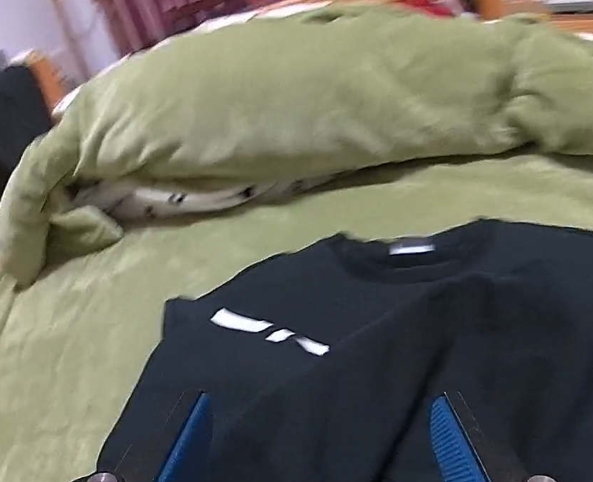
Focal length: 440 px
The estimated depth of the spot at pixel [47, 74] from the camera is 990 mm.
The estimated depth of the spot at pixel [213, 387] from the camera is 338 mm.
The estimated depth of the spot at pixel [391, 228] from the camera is 488 mm.
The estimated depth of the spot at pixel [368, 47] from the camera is 569 mm.
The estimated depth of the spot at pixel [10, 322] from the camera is 630 mm.
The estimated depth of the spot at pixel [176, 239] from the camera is 645 mm.
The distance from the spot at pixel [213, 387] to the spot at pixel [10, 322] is 517 mm.
